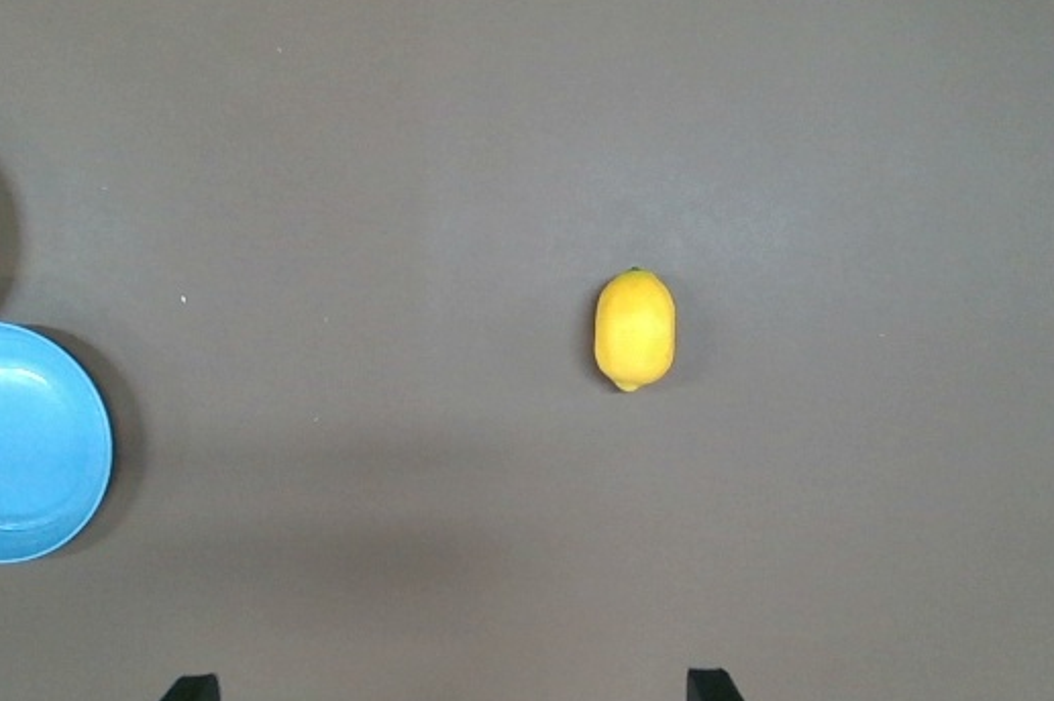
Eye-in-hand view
Prompt: is the lemon thinner than 4 cm across
Response: no

Prompt: camera to the lemon distance pls
Give it in cm. Answer in a sentence.
Response: That's 57.5 cm.

